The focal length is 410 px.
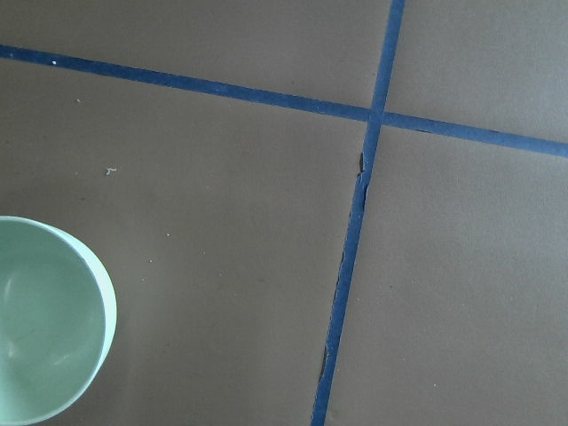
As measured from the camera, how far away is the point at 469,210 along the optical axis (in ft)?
1.02

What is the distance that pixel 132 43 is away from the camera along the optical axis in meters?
0.32

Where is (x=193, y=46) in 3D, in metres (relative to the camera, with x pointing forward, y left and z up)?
(0.316, 0.070, 0.127)

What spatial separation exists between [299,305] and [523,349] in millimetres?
172

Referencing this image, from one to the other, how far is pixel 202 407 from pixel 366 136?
0.802 feet

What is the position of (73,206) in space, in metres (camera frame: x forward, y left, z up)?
(0.321, 0.166, 0.004)

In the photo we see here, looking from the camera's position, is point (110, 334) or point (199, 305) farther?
point (199, 305)

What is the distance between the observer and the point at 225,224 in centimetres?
31.6

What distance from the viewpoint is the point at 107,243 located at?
0.32m

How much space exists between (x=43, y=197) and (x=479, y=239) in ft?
1.11

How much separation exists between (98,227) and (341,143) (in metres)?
0.20

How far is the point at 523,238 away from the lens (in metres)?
0.31

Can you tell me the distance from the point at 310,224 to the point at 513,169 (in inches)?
6.25

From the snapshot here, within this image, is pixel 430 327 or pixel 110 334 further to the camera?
pixel 430 327

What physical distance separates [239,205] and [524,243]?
21.8 cm

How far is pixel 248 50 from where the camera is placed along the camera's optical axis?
0.32 metres

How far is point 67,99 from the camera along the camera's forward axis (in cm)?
32.0

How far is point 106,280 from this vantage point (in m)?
0.30

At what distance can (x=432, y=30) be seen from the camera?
311mm

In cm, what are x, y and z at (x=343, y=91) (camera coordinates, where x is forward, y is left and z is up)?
(31.3, -4.4, 9.1)

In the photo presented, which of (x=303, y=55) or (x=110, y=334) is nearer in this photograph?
(x=110, y=334)
